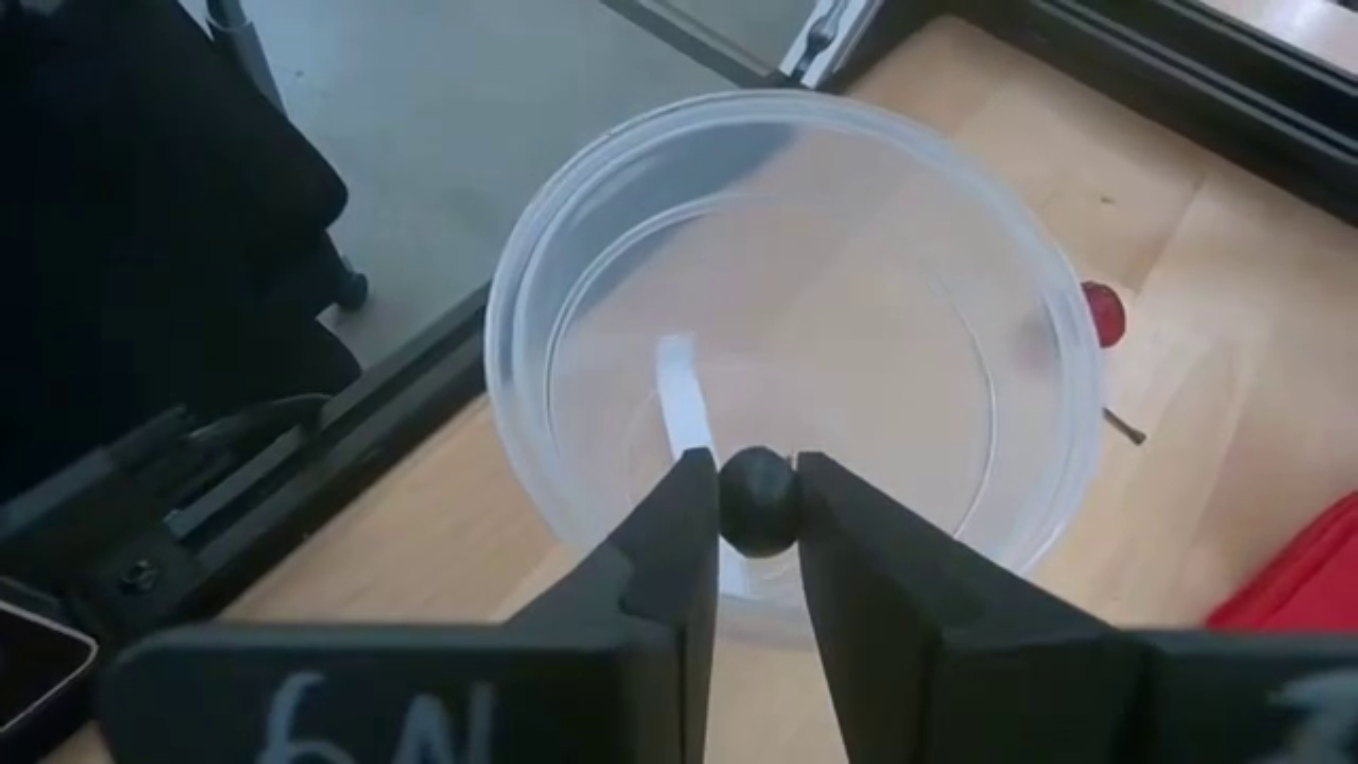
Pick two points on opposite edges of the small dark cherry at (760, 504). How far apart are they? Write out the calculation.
Physical size ≈ 1.6 cm
Edges: (760, 446), (760, 557)
Size in the image = 557 - 446 = 111 px
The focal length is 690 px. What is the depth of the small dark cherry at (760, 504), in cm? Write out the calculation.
Distance from the camera = focal length · physical size / size in the image = 690 · 1.6 / 111 = 9.9 cm
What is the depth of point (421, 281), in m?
1.068
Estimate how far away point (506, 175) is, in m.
1.197
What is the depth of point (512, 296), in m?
0.139
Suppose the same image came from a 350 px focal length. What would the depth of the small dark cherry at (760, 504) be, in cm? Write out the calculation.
Distance from the camera = focal length · physical size / size in the image = 350 · 1.6 / 111 = 5.0 cm
